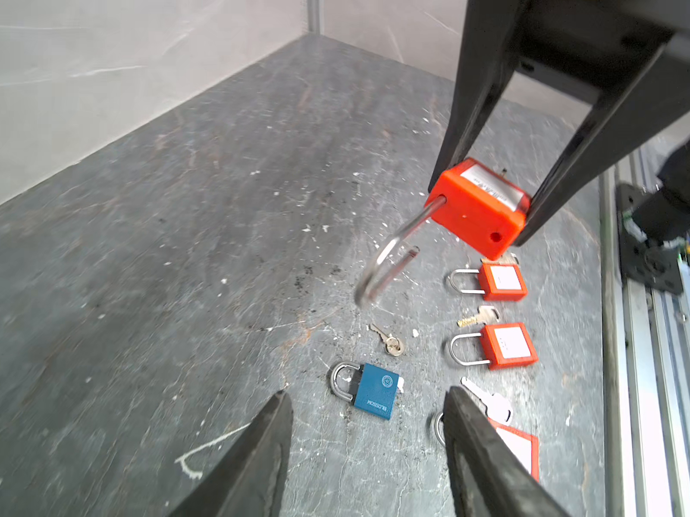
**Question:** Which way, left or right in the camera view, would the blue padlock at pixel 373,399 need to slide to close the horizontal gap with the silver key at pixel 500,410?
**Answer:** Right.

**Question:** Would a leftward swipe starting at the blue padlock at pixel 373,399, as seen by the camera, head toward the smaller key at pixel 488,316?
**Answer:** No.

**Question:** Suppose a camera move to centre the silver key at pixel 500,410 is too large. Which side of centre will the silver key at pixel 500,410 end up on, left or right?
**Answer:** Left.

